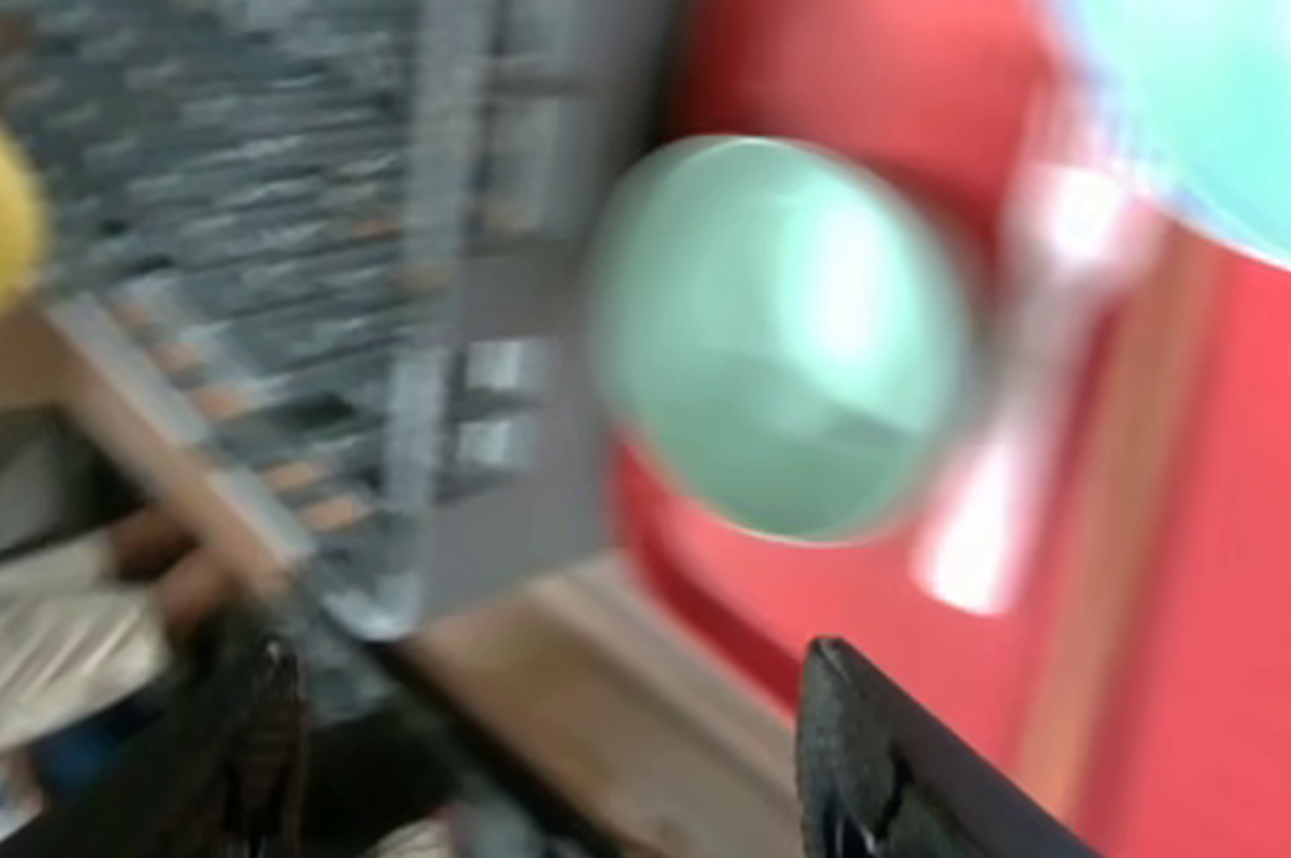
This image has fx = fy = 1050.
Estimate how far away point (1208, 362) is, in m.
0.26
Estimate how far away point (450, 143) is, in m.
0.30
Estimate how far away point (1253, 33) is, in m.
0.23
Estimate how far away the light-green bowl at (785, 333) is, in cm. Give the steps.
True size ≈ 11.3 cm
Edges: (694, 496), (855, 165)
Size in pixels = √((855 - 694)² + (496 - 165)²) = 368 px
Depth = focal length · true size / size in pixels = 1050 · 11.3 / 368 = 32.2 cm
